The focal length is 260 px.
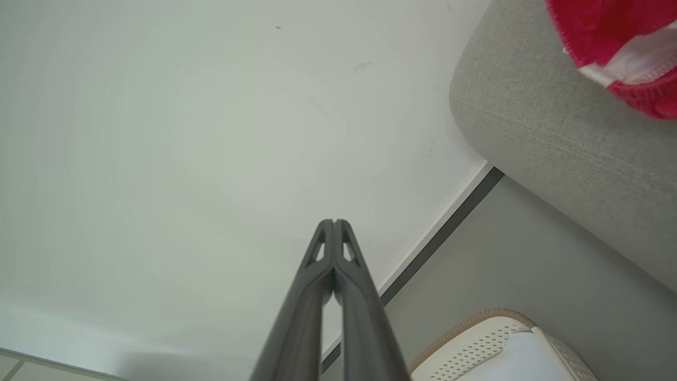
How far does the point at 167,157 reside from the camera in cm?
54.8

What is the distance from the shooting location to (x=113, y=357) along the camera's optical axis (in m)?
0.898

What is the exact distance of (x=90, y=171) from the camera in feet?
1.804

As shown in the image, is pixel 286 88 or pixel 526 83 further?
pixel 286 88

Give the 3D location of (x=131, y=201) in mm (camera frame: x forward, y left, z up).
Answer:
(594, 474, 21)

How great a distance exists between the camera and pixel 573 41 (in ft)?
0.457

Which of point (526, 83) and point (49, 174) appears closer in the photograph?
point (526, 83)

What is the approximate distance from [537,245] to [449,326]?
0.874 ft

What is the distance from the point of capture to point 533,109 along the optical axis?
229 mm

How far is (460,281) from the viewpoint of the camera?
2.057 feet

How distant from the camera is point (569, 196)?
0.732 ft

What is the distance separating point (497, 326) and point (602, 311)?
0.516 feet

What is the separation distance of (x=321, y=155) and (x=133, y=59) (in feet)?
1.262

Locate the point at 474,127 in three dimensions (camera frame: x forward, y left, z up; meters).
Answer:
(0.339, -0.187, 0.112)

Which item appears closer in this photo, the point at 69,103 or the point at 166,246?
the point at 69,103

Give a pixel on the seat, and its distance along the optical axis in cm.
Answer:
[555, 133], 20.9 cm

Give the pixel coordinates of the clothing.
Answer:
[624, 48]

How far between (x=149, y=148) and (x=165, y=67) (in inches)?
6.75

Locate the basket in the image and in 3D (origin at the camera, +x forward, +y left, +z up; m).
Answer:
[492, 338], at (0.422, -0.268, -0.218)

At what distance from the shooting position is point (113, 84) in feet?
1.538
